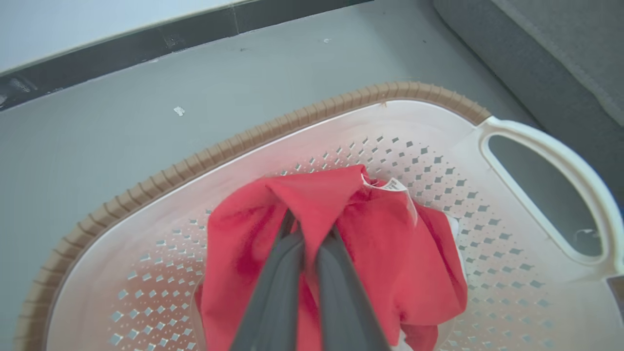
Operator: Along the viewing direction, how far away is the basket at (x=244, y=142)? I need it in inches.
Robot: ~5.2 in
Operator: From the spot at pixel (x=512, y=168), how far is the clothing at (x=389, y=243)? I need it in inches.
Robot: ~10.8 in
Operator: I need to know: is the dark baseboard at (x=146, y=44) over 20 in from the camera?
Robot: no
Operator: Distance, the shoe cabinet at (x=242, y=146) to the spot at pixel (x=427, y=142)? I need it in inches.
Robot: no shoe cabinet in this image
